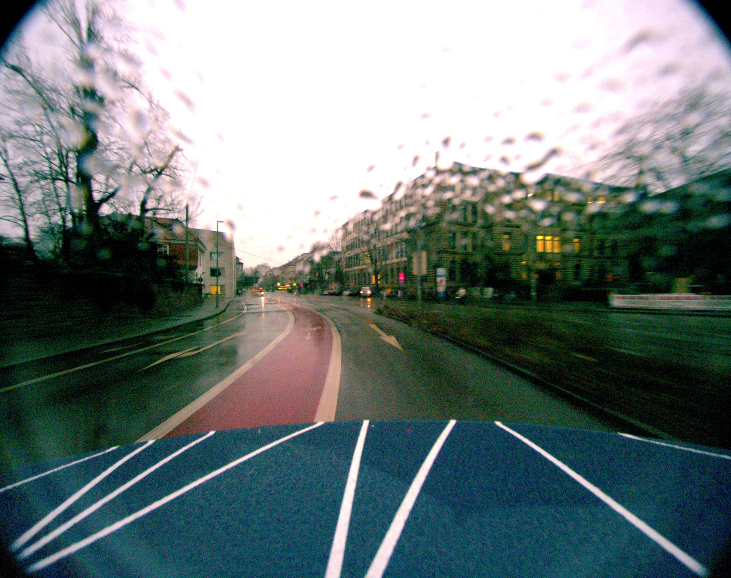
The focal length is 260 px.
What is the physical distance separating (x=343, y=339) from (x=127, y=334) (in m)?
9.18

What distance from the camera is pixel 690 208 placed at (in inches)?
998

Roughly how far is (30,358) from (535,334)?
1293 centimetres

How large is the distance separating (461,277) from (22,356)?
40.3 meters

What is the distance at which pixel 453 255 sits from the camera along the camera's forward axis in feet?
126

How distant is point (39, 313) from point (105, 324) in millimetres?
2697

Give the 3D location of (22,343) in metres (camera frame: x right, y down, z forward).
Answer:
(-11.65, 1.72, 8.67)

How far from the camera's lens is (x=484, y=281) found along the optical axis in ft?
135

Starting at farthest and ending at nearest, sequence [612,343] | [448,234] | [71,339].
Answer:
[448,234]
[71,339]
[612,343]

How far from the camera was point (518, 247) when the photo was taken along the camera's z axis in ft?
134

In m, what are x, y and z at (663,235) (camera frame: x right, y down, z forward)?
(35.44, -6.68, 30.70)

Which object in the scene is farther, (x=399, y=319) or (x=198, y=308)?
(x=198, y=308)

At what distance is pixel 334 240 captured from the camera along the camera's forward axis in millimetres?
59805

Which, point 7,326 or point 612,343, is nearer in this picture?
point 612,343

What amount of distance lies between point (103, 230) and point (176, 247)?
472 inches

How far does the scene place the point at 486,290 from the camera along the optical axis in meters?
34.0

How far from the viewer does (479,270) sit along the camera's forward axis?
135ft

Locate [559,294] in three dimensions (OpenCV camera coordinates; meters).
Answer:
(21.25, 0.28, 28.32)

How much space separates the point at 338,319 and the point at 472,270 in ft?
94.8

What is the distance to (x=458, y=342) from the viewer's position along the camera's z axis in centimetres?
698

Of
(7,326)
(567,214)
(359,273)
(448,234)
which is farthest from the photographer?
(359,273)

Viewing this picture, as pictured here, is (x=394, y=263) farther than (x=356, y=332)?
Yes

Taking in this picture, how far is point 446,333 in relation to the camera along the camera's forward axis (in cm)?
791
